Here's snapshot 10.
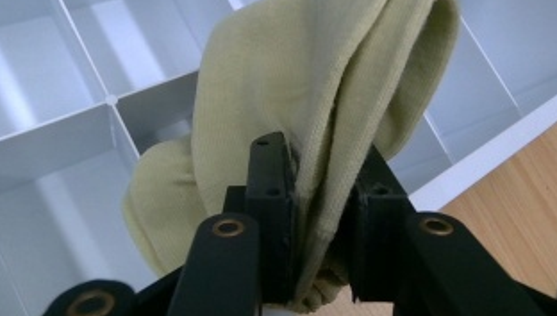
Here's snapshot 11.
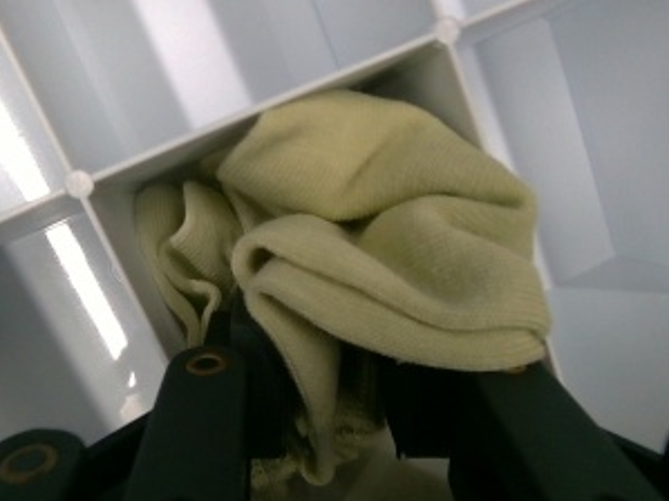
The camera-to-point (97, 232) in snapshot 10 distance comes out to 16 cm.
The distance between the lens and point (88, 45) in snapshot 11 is 11 cm.
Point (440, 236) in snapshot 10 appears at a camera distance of 7 cm.
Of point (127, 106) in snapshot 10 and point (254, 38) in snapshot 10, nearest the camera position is point (254, 38) in snapshot 10.
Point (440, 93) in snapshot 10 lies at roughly 23 cm from the camera.
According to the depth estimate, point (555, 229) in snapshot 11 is 14 cm from the camera.
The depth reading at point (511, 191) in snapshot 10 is 25 cm.
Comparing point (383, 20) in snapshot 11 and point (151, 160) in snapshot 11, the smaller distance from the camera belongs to point (151, 160) in snapshot 11.
